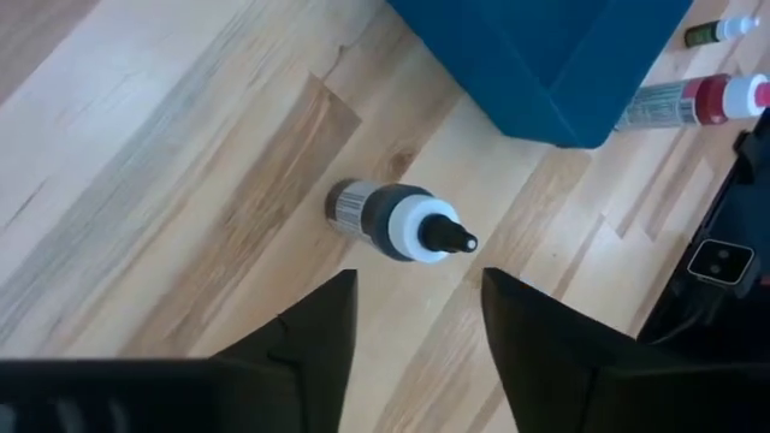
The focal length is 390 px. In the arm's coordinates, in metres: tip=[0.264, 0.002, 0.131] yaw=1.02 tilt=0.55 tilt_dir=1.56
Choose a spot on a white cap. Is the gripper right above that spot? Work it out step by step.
White cap: at (741, 106)
Going straight down, the gripper lands at: (296, 236)
Error right in the image ≈ 0.269 m
Error up in the image ≈ 0.082 m
Image right, in the arm's axes = (cos(yaw), sin(yaw)) = (cos(1.02), sin(1.02)) = (0.523, 0.852)
Image up, in the arm's axes = (-sin(yaw), cos(yaw)) = (-0.852, 0.523)
Move = error right × image right + error up × image up = 0.269 × (0.523, 0.852) + 0.082 × (-0.852, 0.523) = (0.071, 0.272) m
New position = tip + move = (0.264, 0.002) + (0.071, 0.272) = (0.335, 0.274) m
Distance to move = √(0.071² + 0.272²) = 0.281 m
Lined up (within 0.02 m)? 0.281 ≥ 0.02, so no
